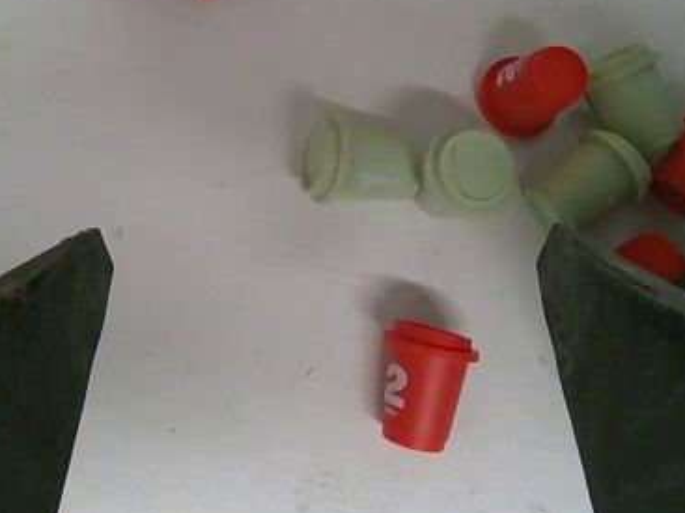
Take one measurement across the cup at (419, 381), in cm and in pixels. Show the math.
Real span ≈ 4.4 cm
Endpoints: (398, 445), (437, 329)
Span in pixels = √((437 - 398)² + (445 - 329)²) = 122 px
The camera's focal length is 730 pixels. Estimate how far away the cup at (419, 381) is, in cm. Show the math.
Distance from the camera = focal length × real span / span in pixels = 730 × 4.4 / 122 = 26.3 cm
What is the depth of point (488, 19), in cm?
33.7
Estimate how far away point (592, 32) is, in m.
0.343
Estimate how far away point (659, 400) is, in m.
0.095
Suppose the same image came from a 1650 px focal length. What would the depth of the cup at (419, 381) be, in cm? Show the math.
Distance from the camera = focal length × real span / span in pixels = 1650 × 4.4 / 122 = 59.5 cm
